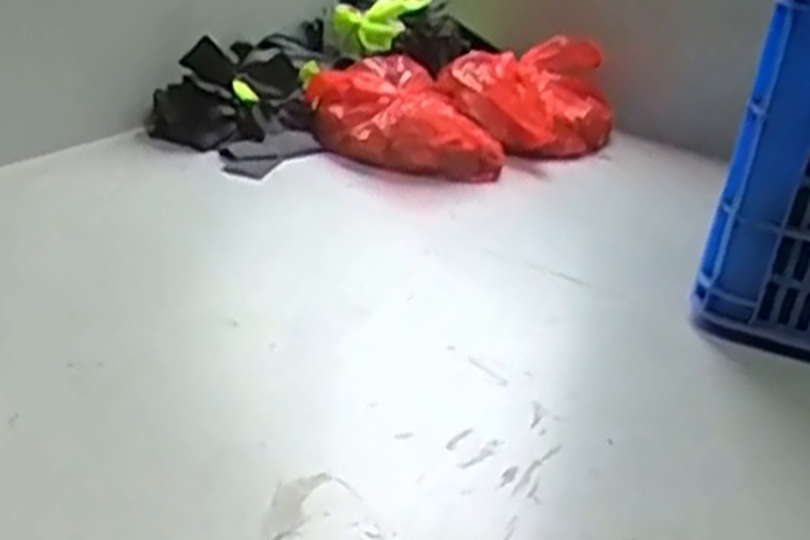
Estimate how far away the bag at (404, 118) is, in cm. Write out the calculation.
Endpoints: (311, 109), (499, 142)
Actual size ≈ 23.4 cm
Apparent size = √((499 - 311)² + (142 - 109)²) = 191 px
Focal length ≈ 1010 px
Depth = focal length · actual size / apparent size = 1010 · 23.4 / 191 = 123.7 cm
